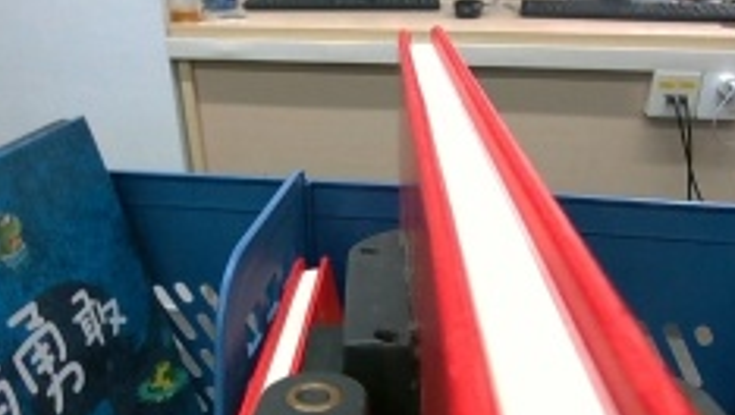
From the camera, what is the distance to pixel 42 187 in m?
0.213

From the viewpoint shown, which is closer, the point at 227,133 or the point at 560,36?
the point at 560,36

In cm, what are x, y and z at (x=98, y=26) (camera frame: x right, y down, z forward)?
(-53.5, -35.9, 139.4)

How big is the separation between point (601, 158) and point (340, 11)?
64.7 cm

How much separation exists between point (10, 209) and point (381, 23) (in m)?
1.257

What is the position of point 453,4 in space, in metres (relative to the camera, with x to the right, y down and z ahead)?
(0.183, -0.423, 1.451)

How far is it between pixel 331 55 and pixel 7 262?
1.195 metres

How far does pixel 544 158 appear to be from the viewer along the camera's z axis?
4.438 feet

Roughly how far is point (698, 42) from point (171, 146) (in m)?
1.069

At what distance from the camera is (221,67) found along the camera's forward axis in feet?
4.627

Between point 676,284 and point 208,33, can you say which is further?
point 208,33

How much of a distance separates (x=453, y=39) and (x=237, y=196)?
3.721 ft

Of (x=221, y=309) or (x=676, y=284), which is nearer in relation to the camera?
(x=221, y=309)

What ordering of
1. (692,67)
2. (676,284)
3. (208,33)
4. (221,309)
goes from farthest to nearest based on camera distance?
(208,33) > (692,67) > (676,284) > (221,309)

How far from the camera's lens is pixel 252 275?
190mm

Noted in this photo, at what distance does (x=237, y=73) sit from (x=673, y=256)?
127.1cm

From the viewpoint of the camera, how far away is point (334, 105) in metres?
1.396

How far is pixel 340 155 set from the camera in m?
1.438

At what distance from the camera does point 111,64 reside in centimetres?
142.1

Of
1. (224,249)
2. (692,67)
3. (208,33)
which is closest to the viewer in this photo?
(224,249)

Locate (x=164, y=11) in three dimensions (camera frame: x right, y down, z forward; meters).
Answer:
(-0.396, -0.384, 1.370)

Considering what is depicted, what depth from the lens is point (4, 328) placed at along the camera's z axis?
0.191 meters

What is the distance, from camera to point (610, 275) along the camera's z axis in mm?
234
